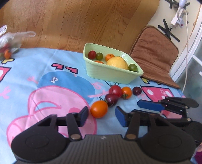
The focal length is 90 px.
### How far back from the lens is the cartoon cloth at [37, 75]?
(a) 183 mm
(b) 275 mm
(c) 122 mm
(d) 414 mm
a

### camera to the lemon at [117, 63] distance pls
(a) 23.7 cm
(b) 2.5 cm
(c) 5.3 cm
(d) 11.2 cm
a

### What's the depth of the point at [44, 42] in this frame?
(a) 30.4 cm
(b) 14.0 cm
a

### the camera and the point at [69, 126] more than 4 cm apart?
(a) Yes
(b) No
a

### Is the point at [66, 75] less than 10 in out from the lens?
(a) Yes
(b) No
a

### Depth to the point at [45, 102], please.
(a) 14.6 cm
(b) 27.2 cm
a

